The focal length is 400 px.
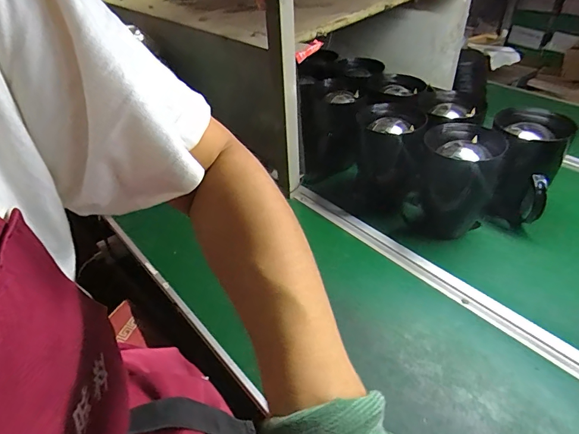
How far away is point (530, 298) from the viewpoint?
67.2 cm

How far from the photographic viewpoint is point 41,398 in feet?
0.657

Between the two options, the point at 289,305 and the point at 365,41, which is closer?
the point at 289,305

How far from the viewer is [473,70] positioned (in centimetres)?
111.9

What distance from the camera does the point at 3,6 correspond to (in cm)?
17.5

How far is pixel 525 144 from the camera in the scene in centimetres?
67.6

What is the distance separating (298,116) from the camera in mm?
777

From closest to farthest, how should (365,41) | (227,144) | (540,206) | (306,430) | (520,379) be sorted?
(306,430), (227,144), (520,379), (540,206), (365,41)

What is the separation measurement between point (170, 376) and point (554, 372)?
1.650 ft

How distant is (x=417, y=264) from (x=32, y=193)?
608mm

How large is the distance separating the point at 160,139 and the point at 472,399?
1.660 feet

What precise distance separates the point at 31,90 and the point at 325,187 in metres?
0.734

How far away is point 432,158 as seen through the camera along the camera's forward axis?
69.0 cm

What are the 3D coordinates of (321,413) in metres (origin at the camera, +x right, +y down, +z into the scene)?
(0.014, 0.084, 0.170)

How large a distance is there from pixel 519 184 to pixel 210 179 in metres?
0.656

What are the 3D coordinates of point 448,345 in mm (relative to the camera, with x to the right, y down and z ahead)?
(228, 184, 571)

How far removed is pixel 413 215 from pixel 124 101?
648 mm

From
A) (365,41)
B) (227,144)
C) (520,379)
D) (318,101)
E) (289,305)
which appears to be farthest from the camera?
(365,41)

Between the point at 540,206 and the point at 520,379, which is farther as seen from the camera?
the point at 540,206

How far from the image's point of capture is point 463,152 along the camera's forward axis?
66.6cm

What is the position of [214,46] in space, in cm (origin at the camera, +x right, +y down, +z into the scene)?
(-16.9, -38.4, 89.7)

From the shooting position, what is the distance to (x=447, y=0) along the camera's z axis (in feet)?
3.214
